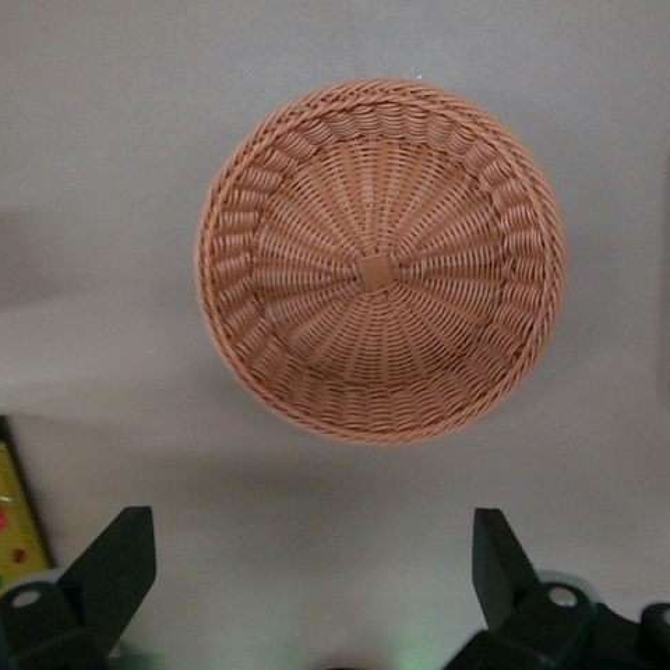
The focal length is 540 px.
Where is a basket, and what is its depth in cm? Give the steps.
Location: (380, 247)
Edge pixels: (196, 261), (564, 261)
Size in pixels = 564 - 196 = 368 px
Real size ≈ 28.8 cm
Distance = focal length * real size / size in pixels = 540 * 28.8 / 368 = 42.3 cm
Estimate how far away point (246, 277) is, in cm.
46.8
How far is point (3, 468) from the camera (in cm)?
54.1
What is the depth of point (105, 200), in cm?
47.6
